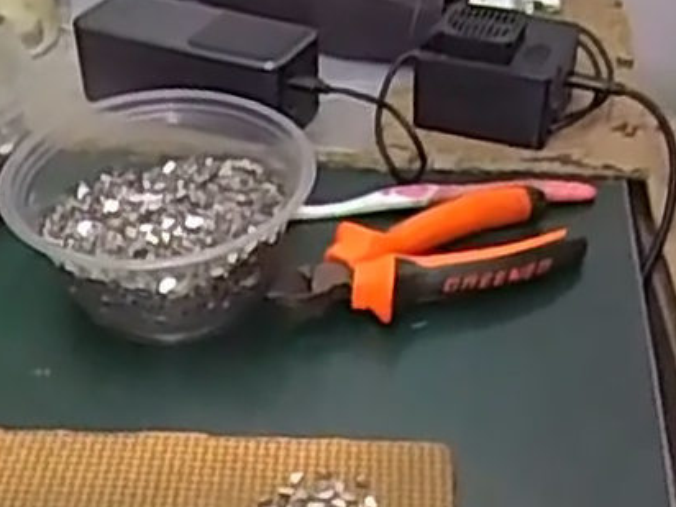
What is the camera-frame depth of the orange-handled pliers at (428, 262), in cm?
54.1
